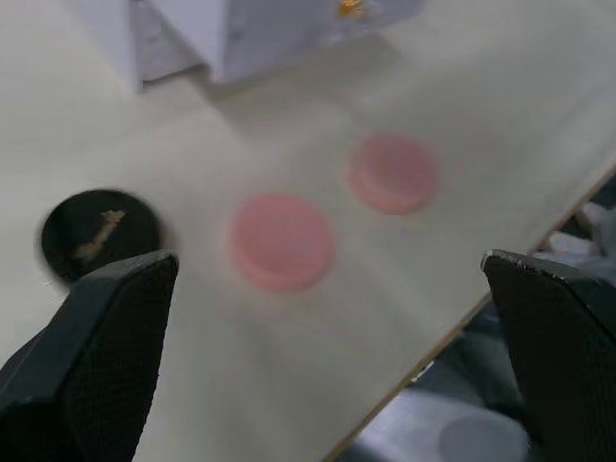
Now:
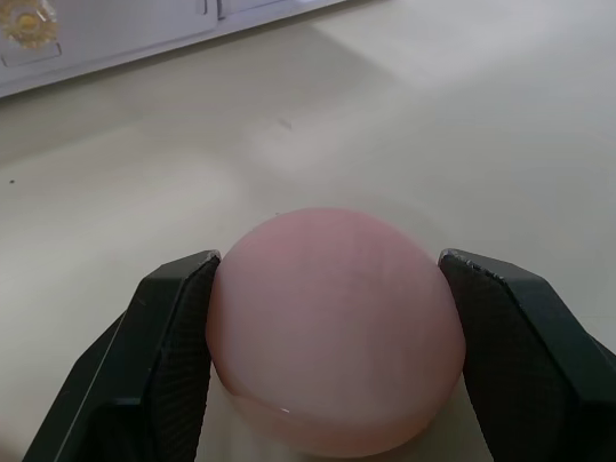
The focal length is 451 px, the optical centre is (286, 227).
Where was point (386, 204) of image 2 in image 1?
[414, 132]
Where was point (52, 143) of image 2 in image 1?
[250, 89]
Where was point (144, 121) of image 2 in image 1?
[291, 79]
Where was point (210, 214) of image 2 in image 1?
[341, 132]
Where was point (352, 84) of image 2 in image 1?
[390, 63]
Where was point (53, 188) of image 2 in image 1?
[263, 114]
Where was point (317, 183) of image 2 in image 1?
[383, 120]
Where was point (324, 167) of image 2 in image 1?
[384, 112]
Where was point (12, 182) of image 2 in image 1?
[241, 110]
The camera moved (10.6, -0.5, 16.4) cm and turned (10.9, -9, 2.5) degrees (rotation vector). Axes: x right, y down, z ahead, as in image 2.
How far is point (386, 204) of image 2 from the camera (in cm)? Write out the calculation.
Same point in image 1: (414, 132)
Lens distortion: small
Corrected for the turn = (414, 132) rotated by (-10.9, 9, -2.5) degrees = (488, 209)
Disparity in x = 488 - 386 = 102 px
Pixels from centre = 488 - 286 = 202 px
Depth = (focal length * move right - pixels from centre * move ahead) / disparity = (451 * 10.6 - 202 * 16.4) / 102 = (4780.6 - 3312.8) / 102 = 1467.8 / 102 = 14.4 cm
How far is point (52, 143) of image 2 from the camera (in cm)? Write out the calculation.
Same point in image 1: (250, 89)
Lens distortion: small
Corrected for the turn = (250, 89) rotated by (-10.9, 9, -2.5) degrees = (317, 179)
Disparity in x = 317 - 52 = 265 px
Pixels from centre = 317 - 286 = 31 px
Depth = (focal length * move right - pixels from centre * move ahead) / disparity = (451 * 10.6 - 31 * 16.4) / 265 = (4780.6 - 508.4) / 265 = 4272.2 / 265 = 16.1 cm
